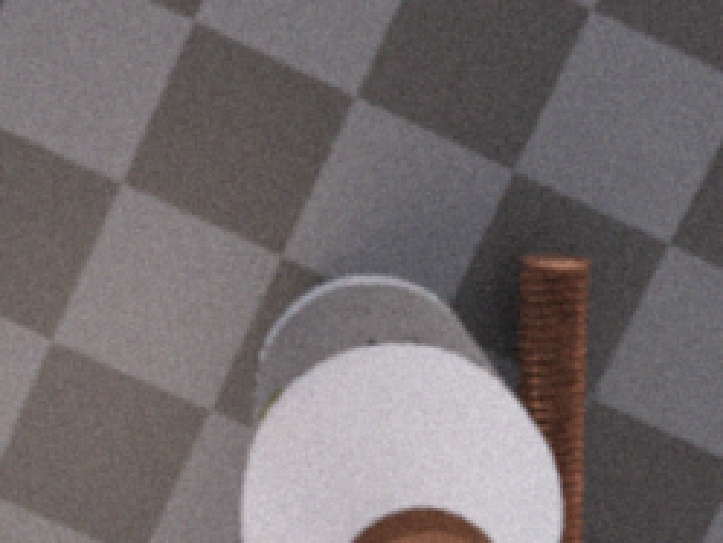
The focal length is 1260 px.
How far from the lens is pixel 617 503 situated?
0.377 meters

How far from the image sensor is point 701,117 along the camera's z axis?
1.187ft

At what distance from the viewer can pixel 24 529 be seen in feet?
1.208

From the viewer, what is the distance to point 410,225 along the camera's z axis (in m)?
0.362

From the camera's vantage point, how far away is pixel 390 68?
0.355 metres
